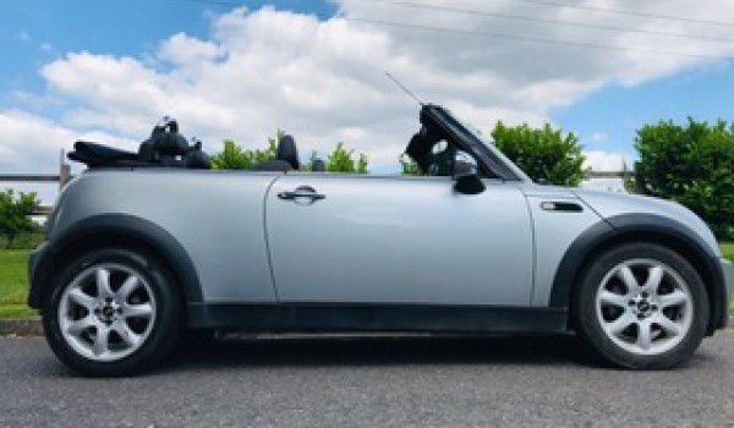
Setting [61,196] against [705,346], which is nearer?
[61,196]

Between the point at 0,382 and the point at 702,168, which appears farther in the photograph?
the point at 702,168

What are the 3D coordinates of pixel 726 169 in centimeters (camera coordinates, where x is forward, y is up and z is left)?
(1423, 78, -628)

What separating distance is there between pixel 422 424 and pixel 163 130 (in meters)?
2.78

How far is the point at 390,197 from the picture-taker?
4531 millimetres

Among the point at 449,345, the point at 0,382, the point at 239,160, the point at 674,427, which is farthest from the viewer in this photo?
the point at 239,160

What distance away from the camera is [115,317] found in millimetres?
4418

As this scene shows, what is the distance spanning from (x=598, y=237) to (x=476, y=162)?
2.71 feet

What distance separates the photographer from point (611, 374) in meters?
4.39

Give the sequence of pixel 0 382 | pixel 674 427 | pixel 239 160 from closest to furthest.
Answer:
pixel 674 427
pixel 0 382
pixel 239 160

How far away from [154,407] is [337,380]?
997 millimetres

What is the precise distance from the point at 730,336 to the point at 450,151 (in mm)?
2892

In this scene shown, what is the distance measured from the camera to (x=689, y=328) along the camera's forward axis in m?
4.57

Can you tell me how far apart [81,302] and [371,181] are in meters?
1.72

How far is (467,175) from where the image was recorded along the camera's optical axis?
14.9ft

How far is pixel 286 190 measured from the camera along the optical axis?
15.0ft

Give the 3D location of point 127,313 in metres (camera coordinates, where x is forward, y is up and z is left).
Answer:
(4.40, -0.54, 1.29)

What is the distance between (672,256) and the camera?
4582 millimetres

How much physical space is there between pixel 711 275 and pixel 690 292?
0.63ft

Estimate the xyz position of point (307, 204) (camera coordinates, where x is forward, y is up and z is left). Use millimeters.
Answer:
(4516, 51, 329)

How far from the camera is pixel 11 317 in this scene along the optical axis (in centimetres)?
665

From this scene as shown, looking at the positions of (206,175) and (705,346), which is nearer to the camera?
(206,175)

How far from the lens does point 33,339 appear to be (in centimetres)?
627
